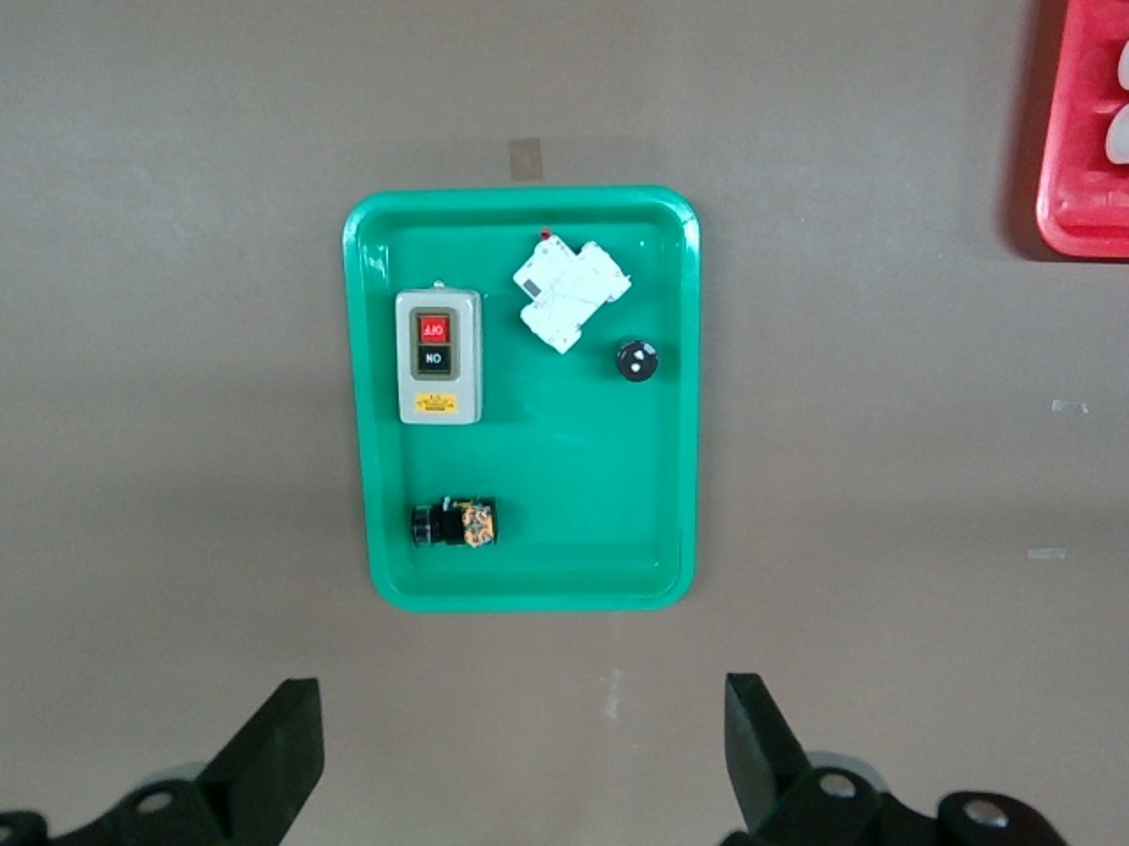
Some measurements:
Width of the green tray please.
266 mm.
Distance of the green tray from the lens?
542 mm.
